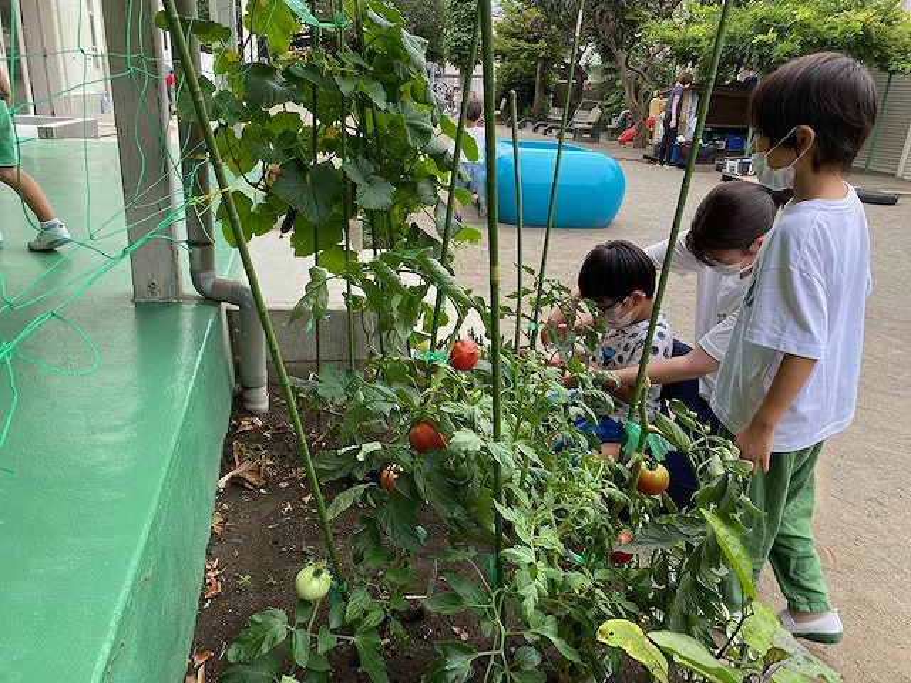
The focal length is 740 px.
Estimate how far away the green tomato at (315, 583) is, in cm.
122.9
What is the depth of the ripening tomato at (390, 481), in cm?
153.2
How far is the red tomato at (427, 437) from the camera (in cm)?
129.9
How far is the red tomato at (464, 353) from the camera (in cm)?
156.1
